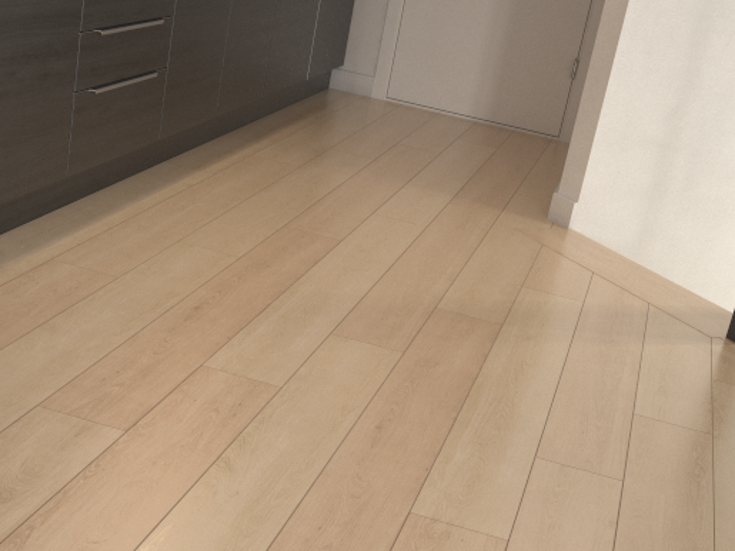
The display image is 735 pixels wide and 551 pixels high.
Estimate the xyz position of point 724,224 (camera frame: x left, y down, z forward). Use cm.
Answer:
(-133, -19, 472)

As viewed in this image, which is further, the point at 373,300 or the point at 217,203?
the point at 217,203

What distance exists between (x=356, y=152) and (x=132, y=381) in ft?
8.13

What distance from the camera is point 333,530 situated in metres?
2.10

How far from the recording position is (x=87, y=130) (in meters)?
3.45

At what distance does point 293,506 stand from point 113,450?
1.12ft

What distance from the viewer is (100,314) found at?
282cm

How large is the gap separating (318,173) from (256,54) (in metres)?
0.58

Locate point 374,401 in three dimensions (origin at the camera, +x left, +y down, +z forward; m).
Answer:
(-0.02, 0.26, 2.64)

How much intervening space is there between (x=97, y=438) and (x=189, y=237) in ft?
4.19

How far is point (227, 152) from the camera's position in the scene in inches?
176

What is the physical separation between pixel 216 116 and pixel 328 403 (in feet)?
6.78

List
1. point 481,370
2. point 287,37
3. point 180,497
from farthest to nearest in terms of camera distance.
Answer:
1. point 287,37
2. point 481,370
3. point 180,497

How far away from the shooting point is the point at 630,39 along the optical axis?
417 centimetres

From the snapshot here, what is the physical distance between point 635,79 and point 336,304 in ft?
5.28

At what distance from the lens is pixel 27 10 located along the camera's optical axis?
298 cm

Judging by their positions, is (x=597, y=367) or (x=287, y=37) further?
(x=287, y=37)

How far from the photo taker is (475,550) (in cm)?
212

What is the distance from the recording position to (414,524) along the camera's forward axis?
7.11ft

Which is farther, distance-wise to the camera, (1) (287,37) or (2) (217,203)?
(1) (287,37)

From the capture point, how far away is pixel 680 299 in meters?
3.78

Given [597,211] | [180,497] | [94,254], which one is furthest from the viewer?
[597,211]

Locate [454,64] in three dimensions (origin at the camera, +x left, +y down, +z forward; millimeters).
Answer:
(-400, -963, 5897)
